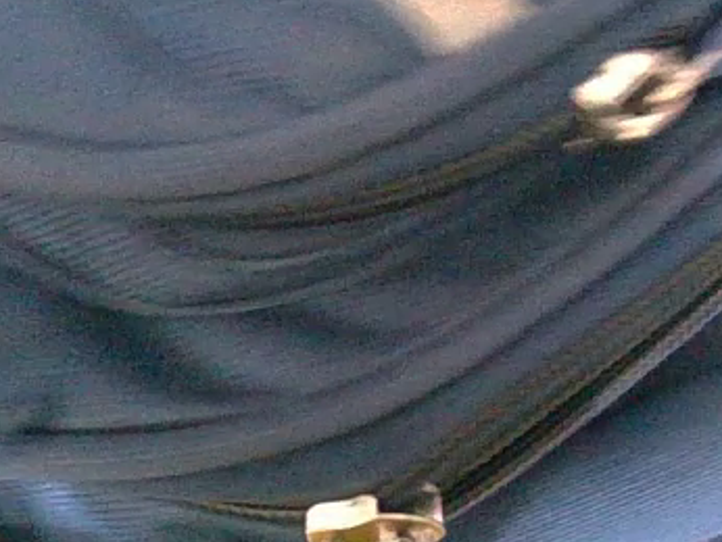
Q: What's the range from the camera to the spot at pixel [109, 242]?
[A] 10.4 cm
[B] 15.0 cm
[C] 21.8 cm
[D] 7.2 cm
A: A
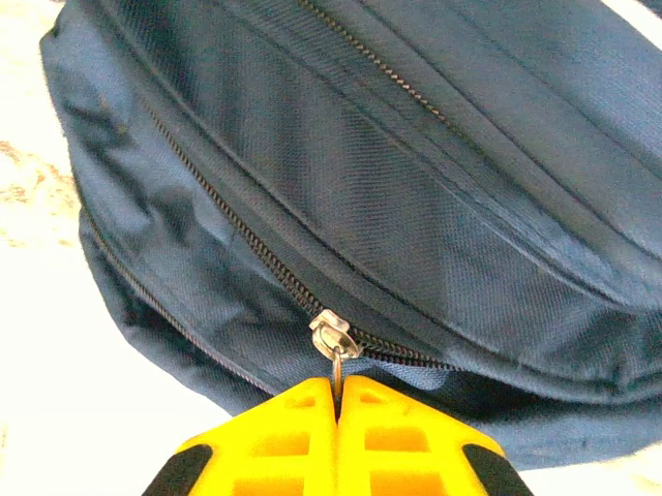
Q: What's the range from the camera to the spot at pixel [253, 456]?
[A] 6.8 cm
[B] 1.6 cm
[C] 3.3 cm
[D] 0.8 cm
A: A
